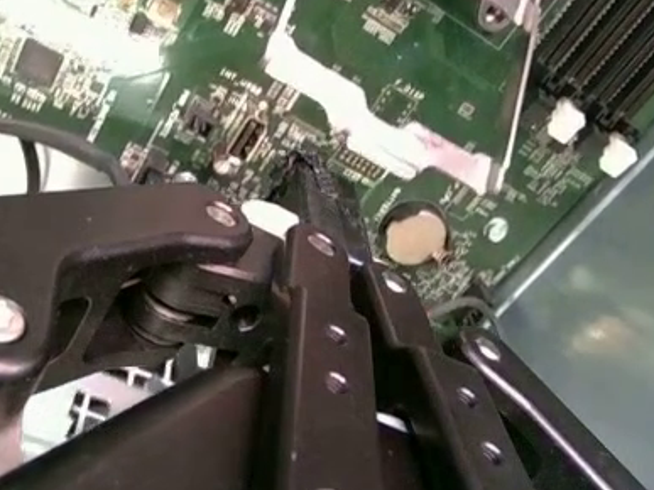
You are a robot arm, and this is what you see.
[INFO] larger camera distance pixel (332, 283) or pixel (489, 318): pixel (489, 318)
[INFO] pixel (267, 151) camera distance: 0.201 m
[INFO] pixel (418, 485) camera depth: 0.089 m
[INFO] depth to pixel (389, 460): 0.091 m
